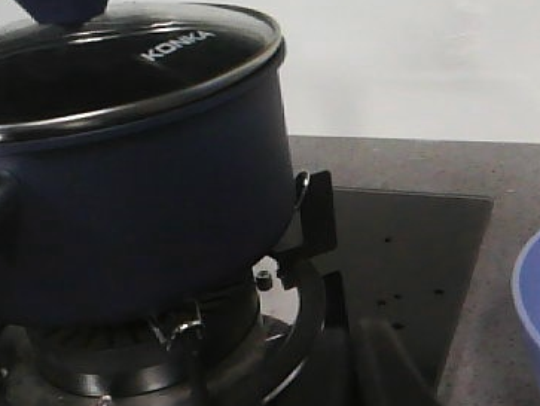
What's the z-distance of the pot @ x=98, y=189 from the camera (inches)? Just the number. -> 10.4
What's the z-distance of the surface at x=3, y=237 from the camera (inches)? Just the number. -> 10.6
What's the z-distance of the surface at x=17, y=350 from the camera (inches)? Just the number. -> 14.6
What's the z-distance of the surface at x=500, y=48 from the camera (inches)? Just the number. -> 20.6
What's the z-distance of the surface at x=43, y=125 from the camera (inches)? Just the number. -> 9.9
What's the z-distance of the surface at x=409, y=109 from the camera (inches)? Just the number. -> 22.4
